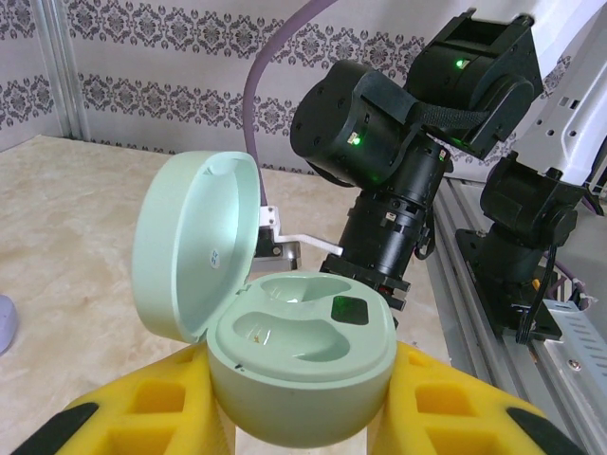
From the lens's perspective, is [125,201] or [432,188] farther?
[125,201]

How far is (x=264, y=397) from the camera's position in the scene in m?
0.07

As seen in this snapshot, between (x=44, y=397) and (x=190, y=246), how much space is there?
11.01 inches

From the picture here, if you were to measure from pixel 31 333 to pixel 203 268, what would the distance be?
323 mm

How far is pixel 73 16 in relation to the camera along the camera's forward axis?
0.68 metres

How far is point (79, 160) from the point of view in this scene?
25.04 inches

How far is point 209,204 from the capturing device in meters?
0.10

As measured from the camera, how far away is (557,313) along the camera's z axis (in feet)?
1.38

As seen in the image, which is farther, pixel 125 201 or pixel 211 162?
pixel 125 201

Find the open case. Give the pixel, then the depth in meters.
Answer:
(303, 346), 0.080 meters

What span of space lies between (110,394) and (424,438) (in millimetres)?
54

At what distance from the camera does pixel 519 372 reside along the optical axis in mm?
346

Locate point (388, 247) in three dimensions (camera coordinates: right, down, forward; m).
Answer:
(0.065, 0.012, 0.267)

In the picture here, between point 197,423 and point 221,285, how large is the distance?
1.91 inches

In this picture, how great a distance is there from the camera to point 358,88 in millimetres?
219

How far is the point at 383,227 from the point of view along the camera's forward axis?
0.882 feet

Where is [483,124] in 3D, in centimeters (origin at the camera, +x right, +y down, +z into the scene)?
(12.1, -6.9, 24.2)
